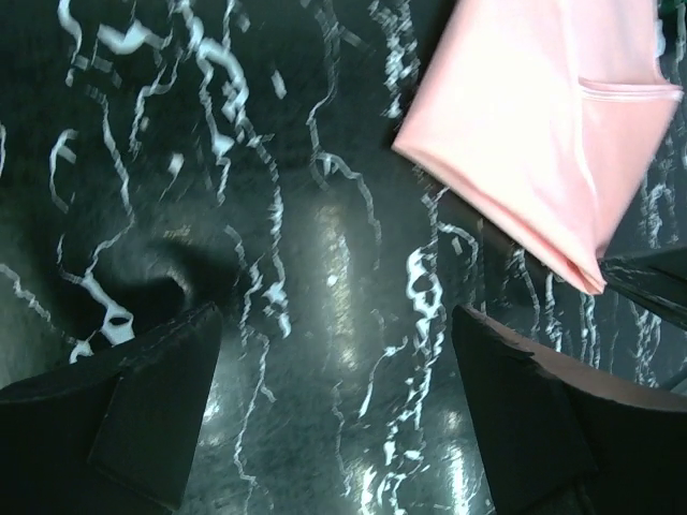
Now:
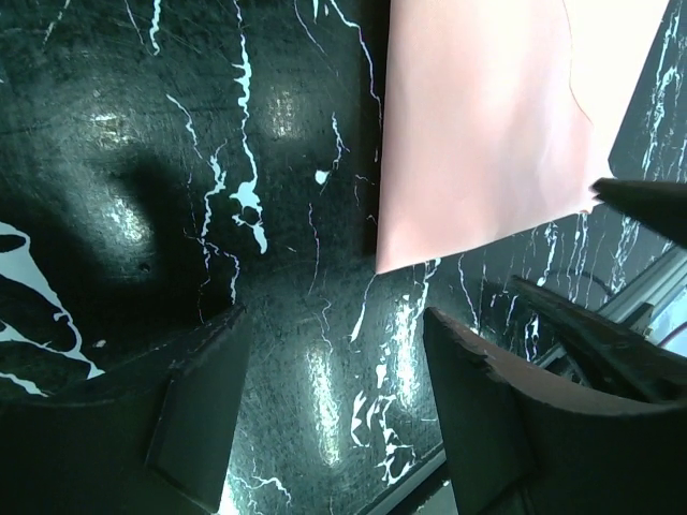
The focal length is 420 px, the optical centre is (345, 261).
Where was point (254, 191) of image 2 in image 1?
[282, 289]
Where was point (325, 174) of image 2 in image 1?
[336, 277]
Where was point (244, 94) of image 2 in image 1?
[277, 224]
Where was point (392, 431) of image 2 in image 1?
[404, 512]
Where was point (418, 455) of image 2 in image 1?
out of view
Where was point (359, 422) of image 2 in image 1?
[370, 496]
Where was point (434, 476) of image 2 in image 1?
out of view
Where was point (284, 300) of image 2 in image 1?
[303, 375]
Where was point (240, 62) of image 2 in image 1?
[275, 204]
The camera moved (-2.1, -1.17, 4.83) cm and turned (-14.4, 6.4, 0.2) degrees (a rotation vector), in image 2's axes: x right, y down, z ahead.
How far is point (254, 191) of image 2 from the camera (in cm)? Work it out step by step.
Same point in image 1: (282, 289)
Lens distortion: small
Without the rotation = (282, 289) rotated by (14.4, -6.4, -0.2) degrees = (231, 182)
Disparity in x = 231 - 254 = -23 px
Pixels from centre = 231 - 345 = -114 px
Depth = (focal length · move right - pixels from centre · move ahead) / disparity = (420 · (-2.1) - (-114) · 4.83) / (-23) = (-882 - (-550.62)) / (-23) = -331.38 / (-23) = 14.4 cm
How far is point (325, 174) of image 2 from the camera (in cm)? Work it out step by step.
Same point in image 1: (336, 277)
Lens distortion: small
Without the rotation = (336, 277) rotated by (14.4, -6.4, -0.2) degrees = (288, 170)
Disparity in x = 288 - 325 = -37 px
Pixels from centre = 288 - 345 = -57 px
Depth = (focal length · move right - pixels from centre · move ahead) / disparity = (420 · (-2.1) - (-57) · 4.83) / (-37) = (-882 - (-275.31)) / (-37) = -606.69 / (-37) = 16.4 cm
